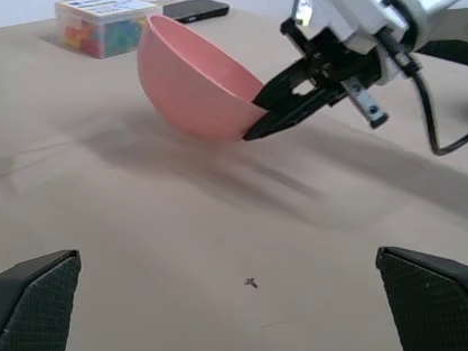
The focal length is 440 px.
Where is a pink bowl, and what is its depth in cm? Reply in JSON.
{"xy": [197, 88], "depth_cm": 33.4}
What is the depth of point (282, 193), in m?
0.359
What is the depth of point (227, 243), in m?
0.306
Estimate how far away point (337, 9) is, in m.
0.302
